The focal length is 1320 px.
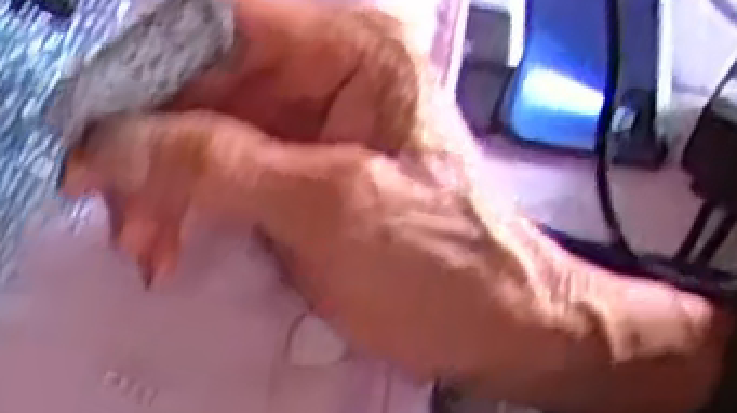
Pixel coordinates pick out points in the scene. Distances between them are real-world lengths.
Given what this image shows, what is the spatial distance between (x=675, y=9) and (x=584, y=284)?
1.222 feet

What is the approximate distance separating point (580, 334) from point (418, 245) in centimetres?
5.6

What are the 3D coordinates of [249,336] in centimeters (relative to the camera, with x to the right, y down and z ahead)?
(-3.1, 3.3, 34.0)

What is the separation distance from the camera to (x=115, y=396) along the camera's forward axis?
1.074ft

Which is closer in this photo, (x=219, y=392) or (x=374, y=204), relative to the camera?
(x=374, y=204)

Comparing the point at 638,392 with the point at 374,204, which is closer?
the point at 374,204

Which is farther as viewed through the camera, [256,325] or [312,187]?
[256,325]

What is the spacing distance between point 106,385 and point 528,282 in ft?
0.350

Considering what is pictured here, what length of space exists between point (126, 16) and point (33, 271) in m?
0.097

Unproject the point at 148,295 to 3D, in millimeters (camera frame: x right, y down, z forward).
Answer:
(-57, 23, 342)

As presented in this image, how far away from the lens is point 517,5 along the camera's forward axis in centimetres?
60.6

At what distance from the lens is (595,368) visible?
344mm

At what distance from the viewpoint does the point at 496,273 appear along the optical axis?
314mm

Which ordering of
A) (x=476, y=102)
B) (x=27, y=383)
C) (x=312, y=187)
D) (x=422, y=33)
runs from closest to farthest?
(x=312, y=187) → (x=27, y=383) → (x=422, y=33) → (x=476, y=102)

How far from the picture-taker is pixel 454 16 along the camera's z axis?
0.451 meters

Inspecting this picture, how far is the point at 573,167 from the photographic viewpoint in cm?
58.9

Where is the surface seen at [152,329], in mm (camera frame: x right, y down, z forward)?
(-55, 32, 338)

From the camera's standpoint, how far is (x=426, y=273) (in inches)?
12.02

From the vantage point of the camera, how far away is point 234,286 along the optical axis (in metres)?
0.349

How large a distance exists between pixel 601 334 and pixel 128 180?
0.410 ft

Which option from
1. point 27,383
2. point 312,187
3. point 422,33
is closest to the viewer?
point 312,187

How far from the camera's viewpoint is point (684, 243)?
58.8 cm

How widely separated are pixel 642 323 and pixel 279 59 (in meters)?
0.117
